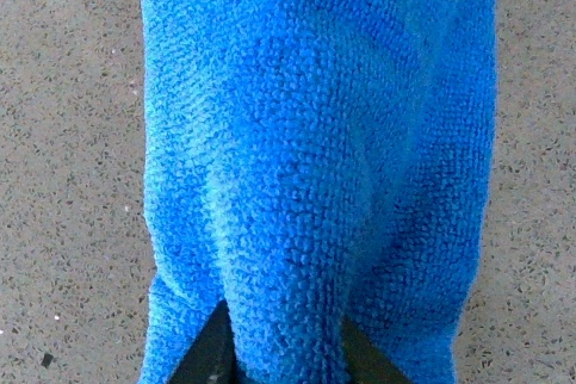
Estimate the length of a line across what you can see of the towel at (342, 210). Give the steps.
Physical span: about 8.4 cm
Opposite edges: (145, 199), (483, 218)
Span in pixels = sqrt((483 - 145)^2 + (218 - 199)^2) = 339 px
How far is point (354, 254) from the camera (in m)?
0.084
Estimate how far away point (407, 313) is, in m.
0.106
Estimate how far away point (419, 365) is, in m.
0.107
